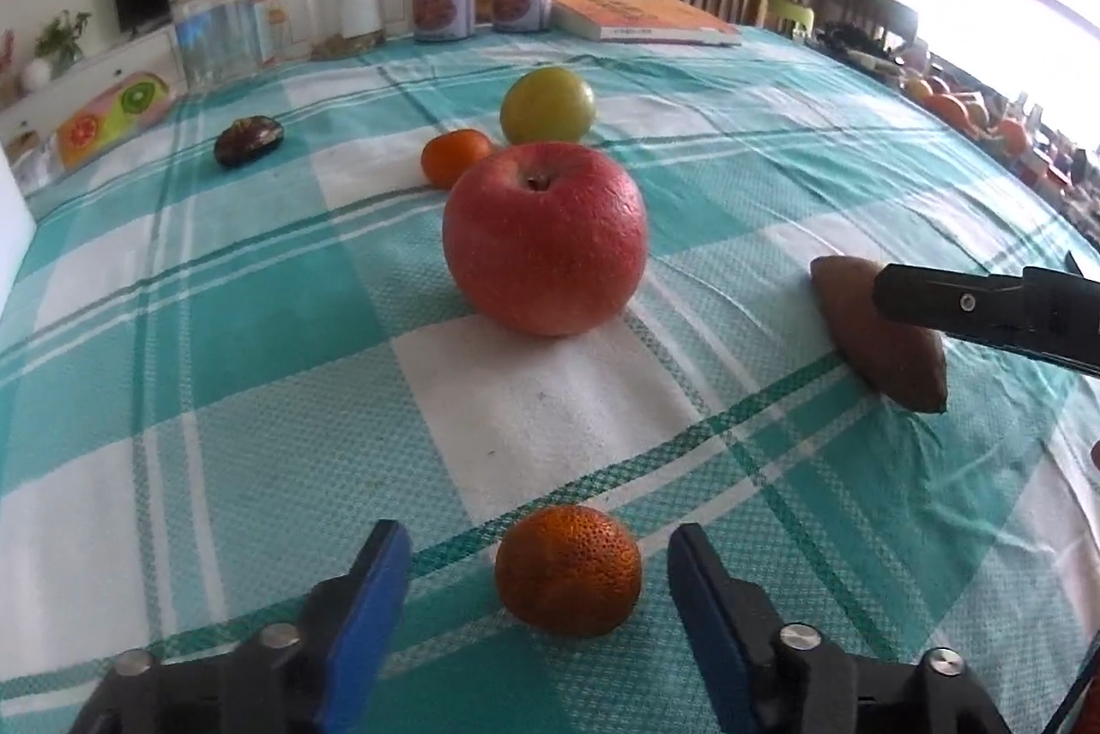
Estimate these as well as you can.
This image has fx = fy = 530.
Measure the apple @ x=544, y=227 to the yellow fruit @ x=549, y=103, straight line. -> 14.1 cm.
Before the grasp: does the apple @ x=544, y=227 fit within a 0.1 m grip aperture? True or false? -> True.
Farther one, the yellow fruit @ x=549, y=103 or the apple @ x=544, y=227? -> The yellow fruit.
